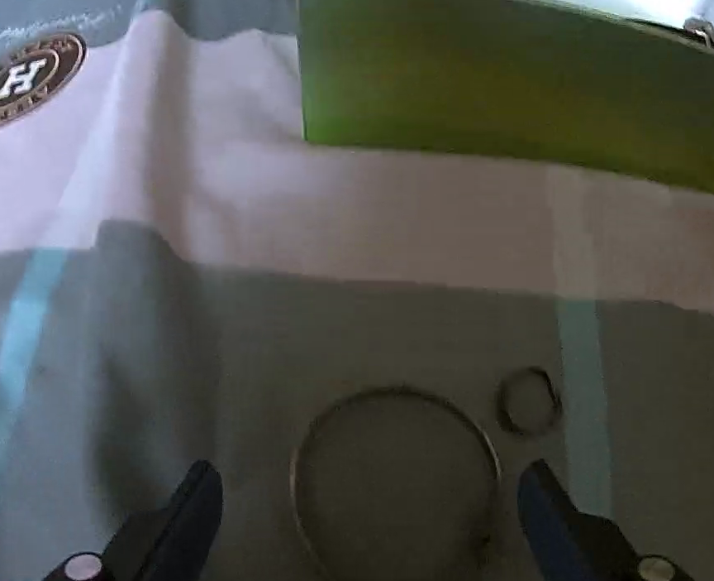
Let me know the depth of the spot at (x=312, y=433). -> 137 millimetres
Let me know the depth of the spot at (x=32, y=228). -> 170 millimetres
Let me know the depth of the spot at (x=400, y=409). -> 141 millimetres
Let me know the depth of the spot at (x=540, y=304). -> 158 millimetres
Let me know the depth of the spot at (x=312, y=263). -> 163 millimetres
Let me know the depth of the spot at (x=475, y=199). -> 177 millimetres
